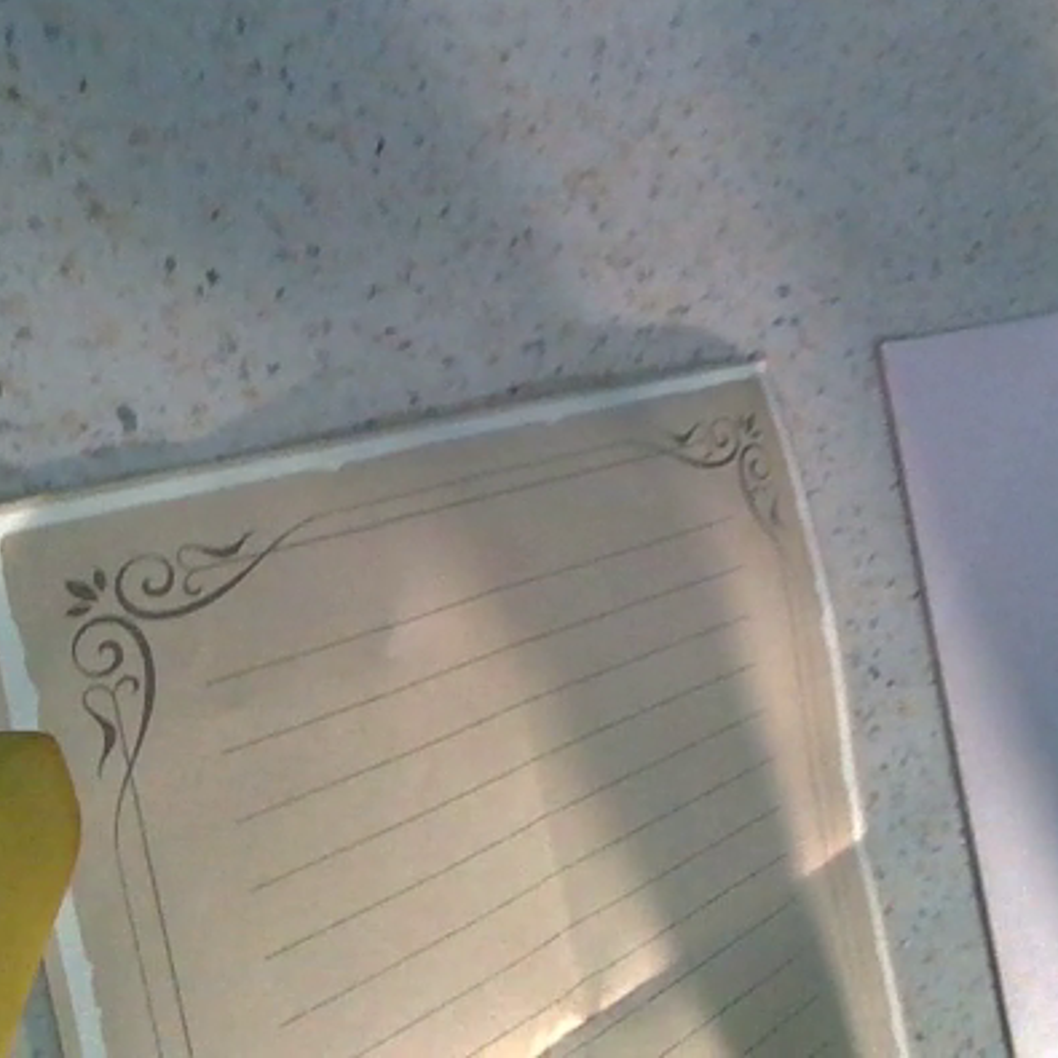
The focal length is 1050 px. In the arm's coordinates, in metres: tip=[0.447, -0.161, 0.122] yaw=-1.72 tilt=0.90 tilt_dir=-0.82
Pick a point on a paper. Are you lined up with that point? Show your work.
Paper: at (451, 724)
Going straight down, the gripper lands at: (201, 709)
Offset right in the image ≈ 0.049 m
Offset up in the image ≈ -0.005 m
Image right, in the arm's axes = (cos(yaw), sin(yaw)) = (cos(-1.72), sin(-1.72)) = (-0.149, -0.989)
Image up, in the arm's axes = (-sin(yaw), cos(yaw)) = (0.989, -0.149)
Move = offset right · image right + offset up · image up = 0.049 · (-0.149, -0.989) + (-0.005) · (0.989, -0.149) = (-0.012, -0.048) m
Goal = tip + move = (0.447, -0.161) + (-0.012, -0.048) = (0.435, -0.209) m
Length of the move = √((-0.012)² + (-0.048)²) = 0.049 m
Lined up (within 0.02 m)? 0.049 ≥ 0.02, so no
